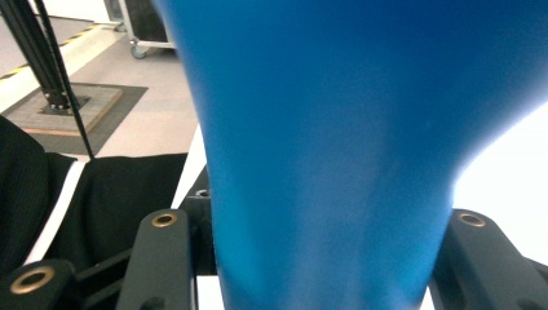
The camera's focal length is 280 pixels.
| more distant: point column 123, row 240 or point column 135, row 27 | Point column 135, row 27 |
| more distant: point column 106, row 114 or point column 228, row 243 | Point column 106, row 114 |
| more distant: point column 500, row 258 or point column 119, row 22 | Point column 119, row 22 |
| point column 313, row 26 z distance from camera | 3.7 cm |
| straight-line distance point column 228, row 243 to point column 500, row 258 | 6.0 cm |
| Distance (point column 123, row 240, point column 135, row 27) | 197.5 cm |
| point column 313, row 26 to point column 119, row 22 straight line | 299.4 cm |
